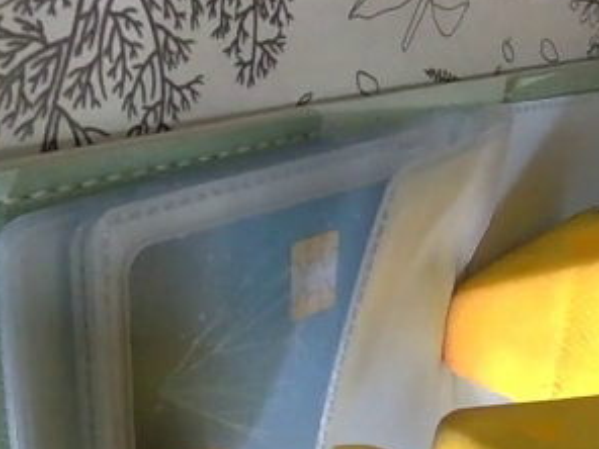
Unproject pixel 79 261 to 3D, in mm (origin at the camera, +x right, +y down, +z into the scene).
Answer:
(-22, 4, 80)

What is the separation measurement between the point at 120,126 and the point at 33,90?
0.011 m

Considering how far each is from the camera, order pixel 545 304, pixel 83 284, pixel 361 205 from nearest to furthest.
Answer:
pixel 83 284, pixel 361 205, pixel 545 304

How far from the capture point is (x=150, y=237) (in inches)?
3.29

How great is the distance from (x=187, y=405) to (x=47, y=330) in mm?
20

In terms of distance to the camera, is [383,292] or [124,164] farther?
[383,292]

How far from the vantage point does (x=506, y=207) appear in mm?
143

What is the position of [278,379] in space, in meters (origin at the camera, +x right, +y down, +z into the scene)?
(-0.003, 0.020, 0.104)

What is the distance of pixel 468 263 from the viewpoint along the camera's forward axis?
138 mm

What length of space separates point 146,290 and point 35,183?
0.016m

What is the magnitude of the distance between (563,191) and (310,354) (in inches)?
2.89

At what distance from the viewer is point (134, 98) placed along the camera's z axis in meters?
0.089

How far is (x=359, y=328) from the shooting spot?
115mm

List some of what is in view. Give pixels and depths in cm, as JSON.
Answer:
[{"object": "blue credit card", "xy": [221, 320], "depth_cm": 9.3}]

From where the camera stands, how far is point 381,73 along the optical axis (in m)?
0.115

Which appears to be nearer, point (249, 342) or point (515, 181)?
point (249, 342)

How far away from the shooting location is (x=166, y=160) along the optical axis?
0.091 meters

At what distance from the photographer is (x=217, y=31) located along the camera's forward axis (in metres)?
0.094
